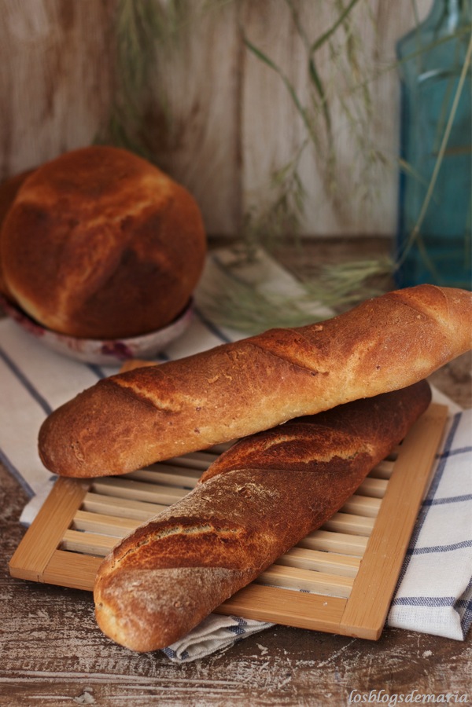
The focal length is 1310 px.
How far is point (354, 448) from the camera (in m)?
0.924
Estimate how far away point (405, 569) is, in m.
0.878
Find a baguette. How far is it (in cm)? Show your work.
Position in the image: (245, 518)
Edges: (99, 626), (422, 381)
Size in pixels = √((422 - 99)² + (626 - 381)²) = 405 px
Actual size ≈ 26.5 cm
Distance from the camera = focal length · actual size / size in pixels = 1310 · 26.5 / 405 = 85.7 cm
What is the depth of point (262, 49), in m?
1.259
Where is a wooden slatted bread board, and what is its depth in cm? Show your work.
Position in the image: (296, 580)
Edges: (25, 536), (406, 539)
Size in pixels = √((406 - 25)² + (539 - 536)²) = 381 px
Actual size ≈ 26.0 cm
Distance from the camera = focal length · actual size / size in pixels = 1310 · 26.0 / 381 = 89.4 cm
